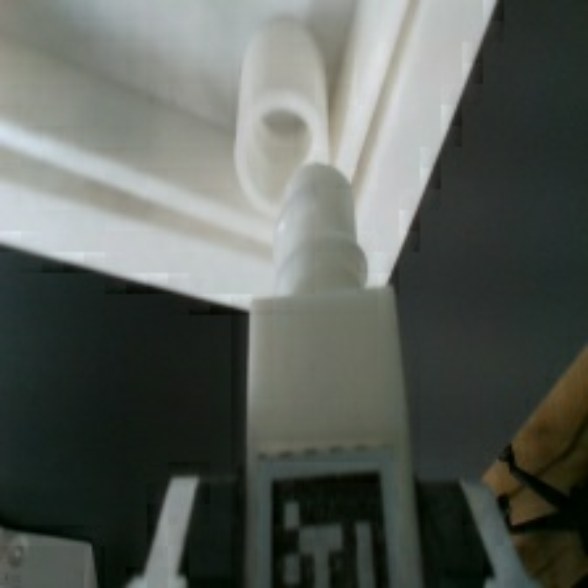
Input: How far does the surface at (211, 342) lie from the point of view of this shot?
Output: Roughly 23.4 cm.
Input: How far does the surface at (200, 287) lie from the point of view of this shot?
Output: Roughly 17.0 cm.
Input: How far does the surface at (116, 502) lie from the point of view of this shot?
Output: Roughly 31.9 cm.
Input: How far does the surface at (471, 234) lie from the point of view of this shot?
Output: Roughly 20.1 cm.
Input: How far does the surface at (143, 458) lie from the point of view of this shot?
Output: Roughly 29.0 cm.
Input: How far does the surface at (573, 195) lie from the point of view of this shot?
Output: Roughly 19.2 cm.
